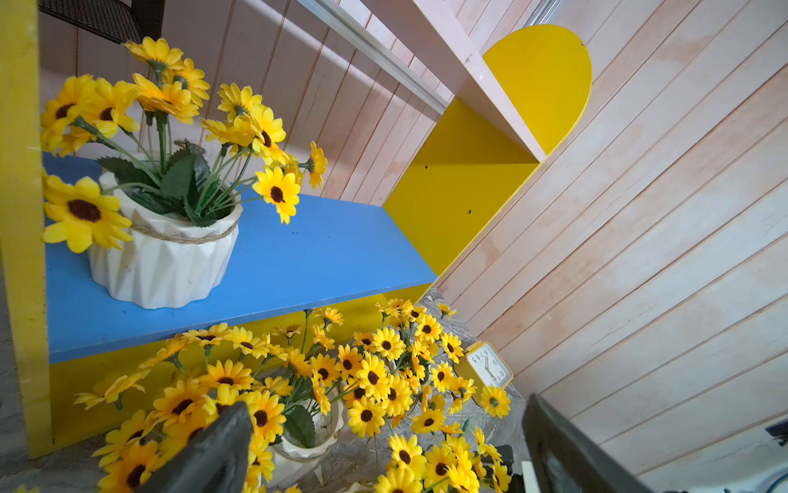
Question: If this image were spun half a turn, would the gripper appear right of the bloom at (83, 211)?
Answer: no

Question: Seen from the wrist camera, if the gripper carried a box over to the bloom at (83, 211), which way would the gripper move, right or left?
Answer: left

